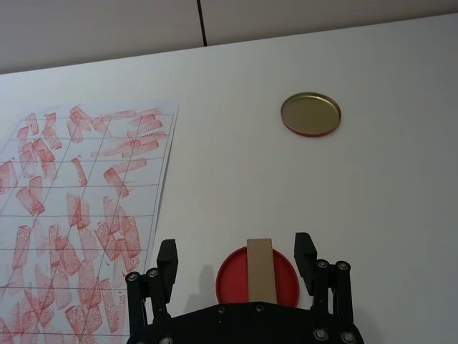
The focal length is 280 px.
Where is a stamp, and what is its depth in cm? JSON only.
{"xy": [259, 269], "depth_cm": 19.7}
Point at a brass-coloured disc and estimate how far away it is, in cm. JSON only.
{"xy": [311, 115], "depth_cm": 31.6}
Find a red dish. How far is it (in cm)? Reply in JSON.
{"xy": [230, 283], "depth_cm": 22.5}
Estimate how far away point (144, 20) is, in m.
0.372
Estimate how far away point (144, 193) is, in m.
0.281
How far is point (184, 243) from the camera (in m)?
0.251
